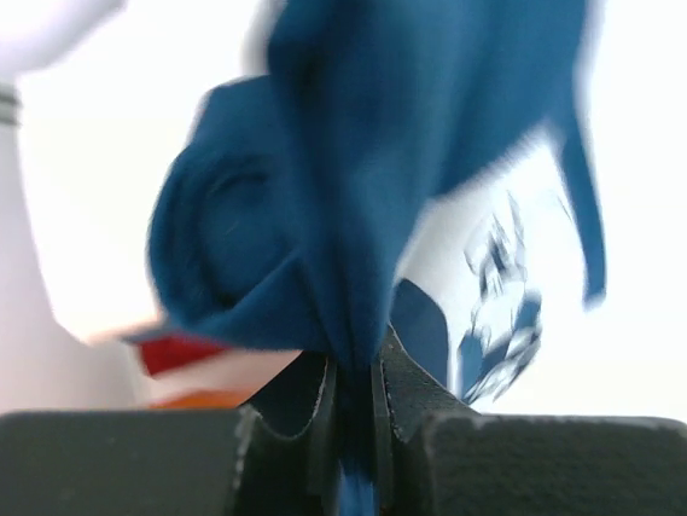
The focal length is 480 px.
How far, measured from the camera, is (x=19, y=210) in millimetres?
481

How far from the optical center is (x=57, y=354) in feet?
1.56

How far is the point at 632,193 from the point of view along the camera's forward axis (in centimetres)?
27.8

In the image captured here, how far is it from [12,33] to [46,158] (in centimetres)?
10.3

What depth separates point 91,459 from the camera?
0.107ft

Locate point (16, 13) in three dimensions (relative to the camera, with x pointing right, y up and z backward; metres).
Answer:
(-0.250, 0.186, -0.374)

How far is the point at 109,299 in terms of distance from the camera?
0.36m

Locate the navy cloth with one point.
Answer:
(336,167)

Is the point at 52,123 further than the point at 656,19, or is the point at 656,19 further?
the point at 52,123

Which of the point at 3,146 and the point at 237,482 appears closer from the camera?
the point at 237,482

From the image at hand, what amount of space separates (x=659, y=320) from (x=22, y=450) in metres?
0.32

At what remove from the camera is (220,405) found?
0.820ft

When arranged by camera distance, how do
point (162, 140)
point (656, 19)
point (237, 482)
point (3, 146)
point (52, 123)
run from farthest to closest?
1. point (3, 146)
2. point (52, 123)
3. point (162, 140)
4. point (656, 19)
5. point (237, 482)

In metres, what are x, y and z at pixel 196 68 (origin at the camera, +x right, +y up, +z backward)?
(-0.093, 0.118, -0.303)

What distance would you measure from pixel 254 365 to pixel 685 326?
1.000 feet

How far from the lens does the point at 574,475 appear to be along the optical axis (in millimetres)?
31

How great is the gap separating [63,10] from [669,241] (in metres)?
0.46

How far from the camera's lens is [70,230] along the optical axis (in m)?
0.39
